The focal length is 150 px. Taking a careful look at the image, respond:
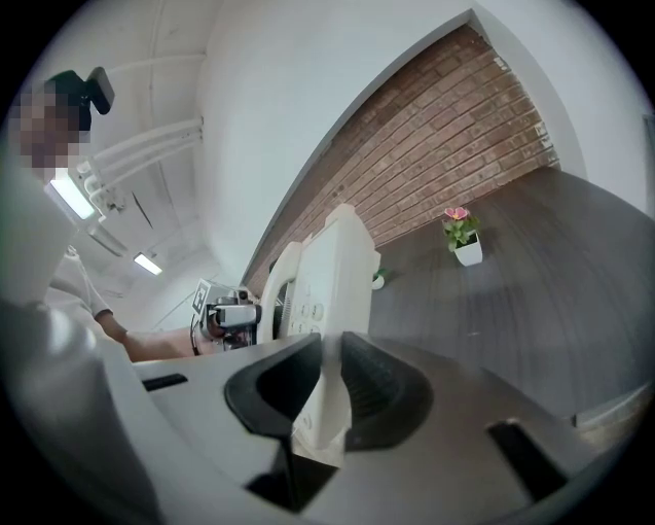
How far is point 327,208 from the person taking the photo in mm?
1040

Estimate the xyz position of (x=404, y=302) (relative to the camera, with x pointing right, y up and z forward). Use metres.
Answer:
(0.227, -0.118, 0.425)

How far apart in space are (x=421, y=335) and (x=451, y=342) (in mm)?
74

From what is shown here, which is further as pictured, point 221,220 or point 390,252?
point 221,220

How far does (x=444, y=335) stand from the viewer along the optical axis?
25.6 cm

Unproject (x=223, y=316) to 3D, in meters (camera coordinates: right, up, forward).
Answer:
(-0.147, -0.077, 0.192)

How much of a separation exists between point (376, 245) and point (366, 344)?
0.966 m

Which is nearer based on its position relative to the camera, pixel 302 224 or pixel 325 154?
pixel 325 154

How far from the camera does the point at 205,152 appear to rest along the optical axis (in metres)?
1.225

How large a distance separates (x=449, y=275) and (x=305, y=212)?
1051 mm

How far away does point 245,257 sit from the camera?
7.116 feet

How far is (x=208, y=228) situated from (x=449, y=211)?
3.550 meters

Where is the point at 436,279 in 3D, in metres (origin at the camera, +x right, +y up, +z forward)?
(0.315, -0.051, 0.394)

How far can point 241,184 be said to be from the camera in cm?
119.5

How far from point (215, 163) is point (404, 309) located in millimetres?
1955

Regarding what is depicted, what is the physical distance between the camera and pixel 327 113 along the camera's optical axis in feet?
1.742

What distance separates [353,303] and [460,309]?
0.311m

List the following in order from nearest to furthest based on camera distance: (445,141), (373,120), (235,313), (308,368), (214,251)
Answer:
1. (308,368)
2. (235,313)
3. (445,141)
4. (373,120)
5. (214,251)

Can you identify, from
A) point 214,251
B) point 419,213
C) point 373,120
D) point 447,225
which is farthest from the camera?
point 214,251

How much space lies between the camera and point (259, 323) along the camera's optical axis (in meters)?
0.184

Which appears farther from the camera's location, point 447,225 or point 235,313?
point 447,225

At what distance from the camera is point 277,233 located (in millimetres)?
1611

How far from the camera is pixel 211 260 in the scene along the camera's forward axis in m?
3.376
